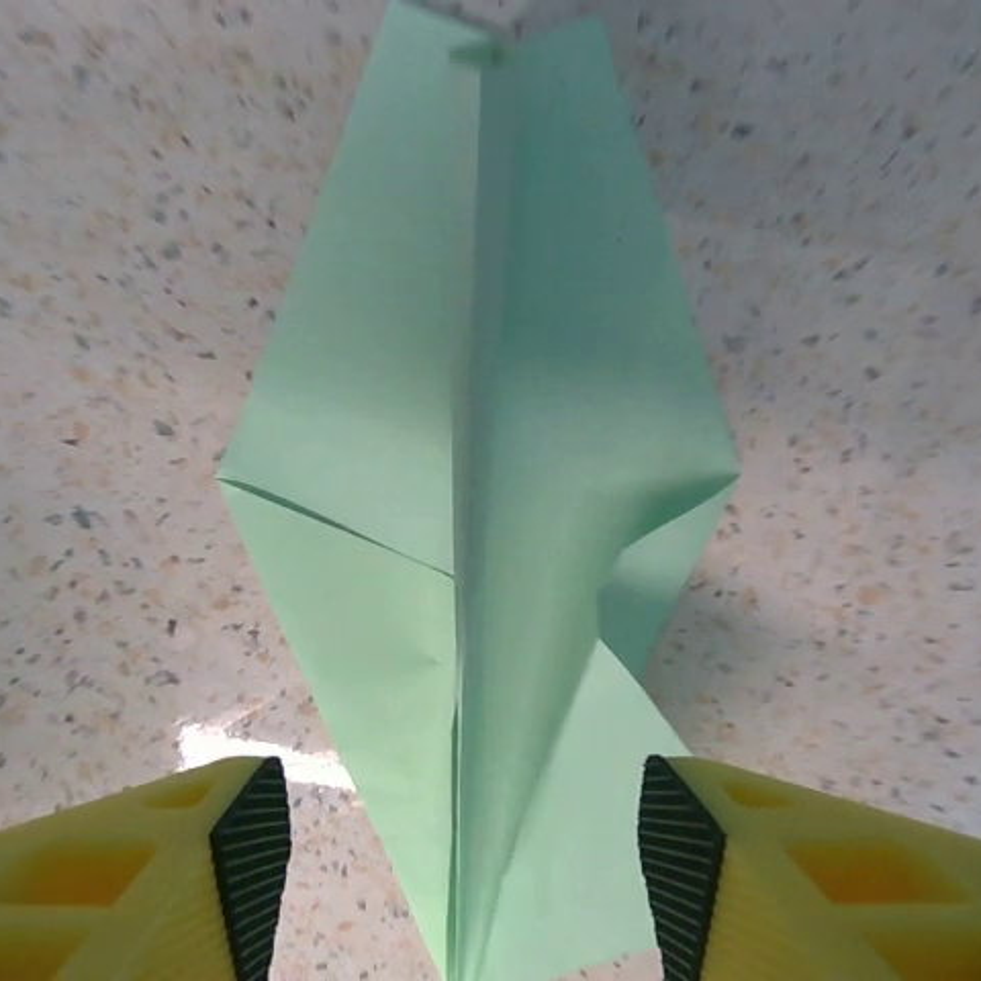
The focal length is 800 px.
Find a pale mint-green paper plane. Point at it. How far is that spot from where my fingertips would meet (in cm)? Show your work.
Where the fingertips would meet: pixel (464, 795), depth ≈ 9.3 cm
Pale mint-green paper plane: pixel (479, 464), depth ≈ 16.2 cm
Ahead = object depth - fingertip depth = 16.2 - 9.3 = 6.9 cm
Right of the fingertips ≈ 0.4 cm
Down from the fingertips ≈ -4.1 cm
Straight-line distance = sqrt(ahead^2 + right^2 + down^2) = sqrt(6.9^2 + 0.4^2 + (-4.1)^2) = 8.0 cm
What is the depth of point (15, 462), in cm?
16.6
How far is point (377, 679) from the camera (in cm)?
17.1
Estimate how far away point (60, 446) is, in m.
0.165
